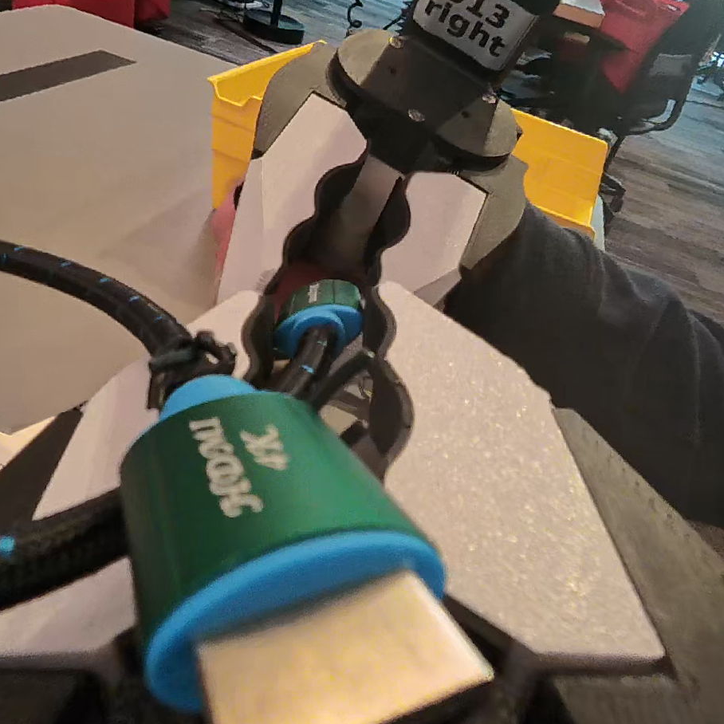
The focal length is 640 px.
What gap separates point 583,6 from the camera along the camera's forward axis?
5.337ft

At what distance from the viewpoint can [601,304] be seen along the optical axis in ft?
1.072

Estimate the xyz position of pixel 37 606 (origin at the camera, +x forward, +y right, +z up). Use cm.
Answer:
(6.5, -3.4, -2.5)

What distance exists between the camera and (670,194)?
336.6cm

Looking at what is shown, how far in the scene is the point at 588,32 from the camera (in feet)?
5.497

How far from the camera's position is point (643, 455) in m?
0.368

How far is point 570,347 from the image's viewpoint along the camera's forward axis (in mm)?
335

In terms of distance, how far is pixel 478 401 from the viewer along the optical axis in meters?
0.096

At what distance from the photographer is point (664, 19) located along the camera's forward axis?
7.195 ft

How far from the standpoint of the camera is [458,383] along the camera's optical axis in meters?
0.100

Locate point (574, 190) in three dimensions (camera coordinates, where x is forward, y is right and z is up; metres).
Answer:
(0.591, 0.189, 0.157)

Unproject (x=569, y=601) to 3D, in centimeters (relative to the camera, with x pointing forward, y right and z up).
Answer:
(6.9, 2.1, -2.5)
